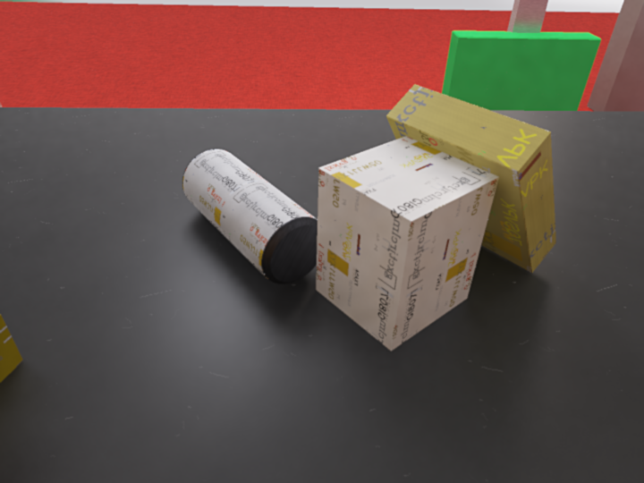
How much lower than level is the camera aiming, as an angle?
Roughly 36°

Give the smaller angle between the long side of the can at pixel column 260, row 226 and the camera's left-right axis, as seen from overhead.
Roughly 53°

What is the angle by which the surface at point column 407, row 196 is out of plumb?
Roughly 90°

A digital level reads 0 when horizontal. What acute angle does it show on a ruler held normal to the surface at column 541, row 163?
Roughly 0°

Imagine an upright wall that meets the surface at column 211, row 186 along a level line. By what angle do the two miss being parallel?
Roughly 43°

